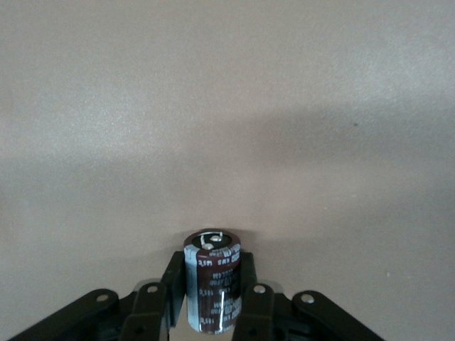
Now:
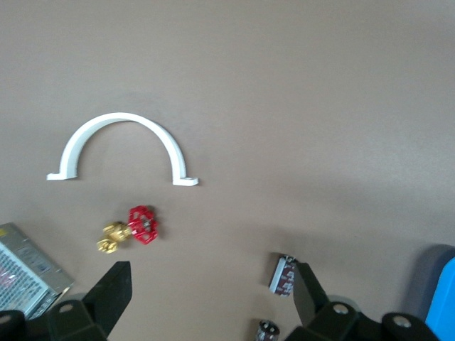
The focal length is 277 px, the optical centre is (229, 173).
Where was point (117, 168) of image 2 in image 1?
out of view
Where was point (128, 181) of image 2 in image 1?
out of view
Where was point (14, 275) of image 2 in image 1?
out of view
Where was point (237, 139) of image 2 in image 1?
out of view
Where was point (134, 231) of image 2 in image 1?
out of view
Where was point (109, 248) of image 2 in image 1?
out of view
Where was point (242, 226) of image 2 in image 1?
[94, 190]
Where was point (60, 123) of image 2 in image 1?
out of view
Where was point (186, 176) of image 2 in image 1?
out of view
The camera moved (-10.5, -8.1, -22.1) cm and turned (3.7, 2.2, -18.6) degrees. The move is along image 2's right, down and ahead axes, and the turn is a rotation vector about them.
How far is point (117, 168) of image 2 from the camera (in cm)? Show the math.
Same point in image 1: out of view, so can't triangulate
Estimated depth ≈ 38.7 cm
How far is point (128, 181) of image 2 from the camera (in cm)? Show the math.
Same point in image 1: out of view, so can't triangulate
Estimated depth ≈ 38.7 cm
